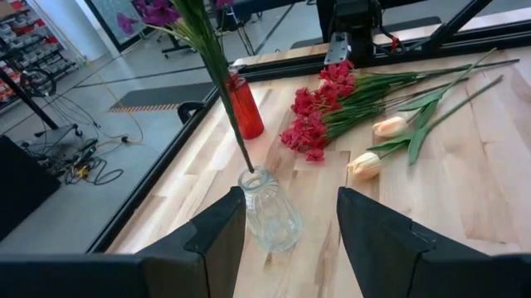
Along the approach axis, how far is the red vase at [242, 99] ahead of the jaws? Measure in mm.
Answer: about 404 mm
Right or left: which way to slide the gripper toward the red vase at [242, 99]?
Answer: left
